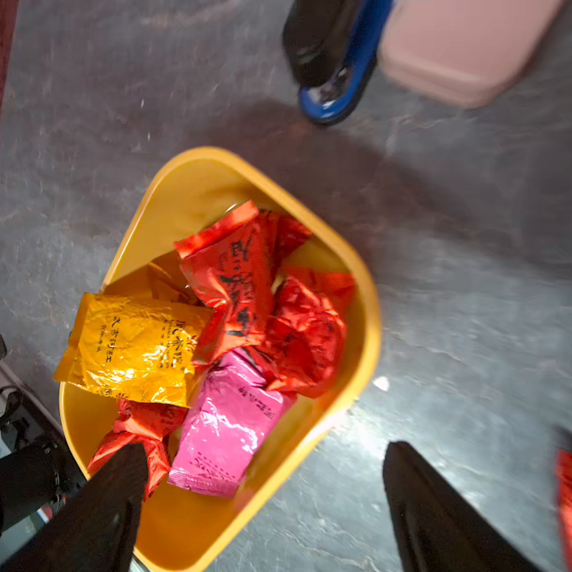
In image pixels, stepping by dx = x of the orange-yellow packet @ <127, 358> minus x of the pink packet @ <235, 413> moves you which way, right or left?

Left

In Hebrew reading order, which of the pink packet @ <235, 413> or the orange-yellow packet @ <127, 358> would be read last?

The orange-yellow packet

